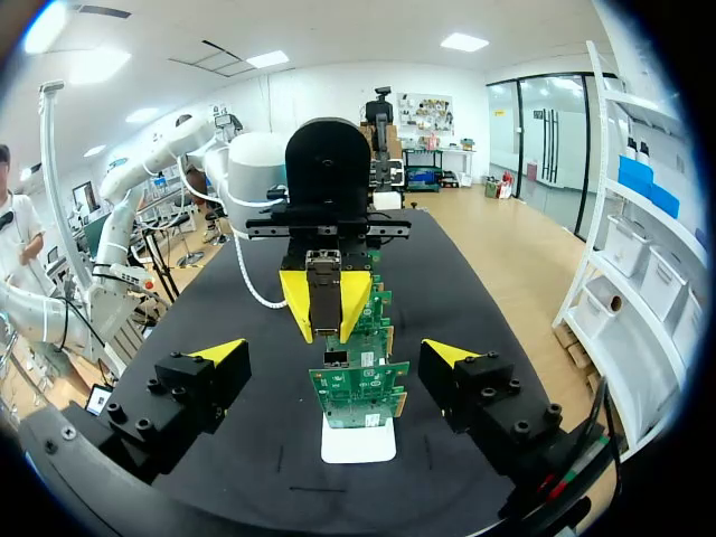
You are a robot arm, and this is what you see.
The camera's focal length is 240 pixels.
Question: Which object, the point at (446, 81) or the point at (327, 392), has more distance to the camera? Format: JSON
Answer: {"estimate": "point at (446, 81)"}

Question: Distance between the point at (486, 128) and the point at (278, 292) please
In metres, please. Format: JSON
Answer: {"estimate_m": 5.05}

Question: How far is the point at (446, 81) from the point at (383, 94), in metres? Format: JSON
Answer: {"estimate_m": 2.52}

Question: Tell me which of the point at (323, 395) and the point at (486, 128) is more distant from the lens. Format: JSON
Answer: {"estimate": "point at (486, 128)"}

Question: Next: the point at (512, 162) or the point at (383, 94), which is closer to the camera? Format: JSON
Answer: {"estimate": "point at (383, 94)"}

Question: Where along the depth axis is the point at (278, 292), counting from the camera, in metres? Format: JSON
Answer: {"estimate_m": 0.47}

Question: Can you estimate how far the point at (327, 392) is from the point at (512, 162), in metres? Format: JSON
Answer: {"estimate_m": 4.80}

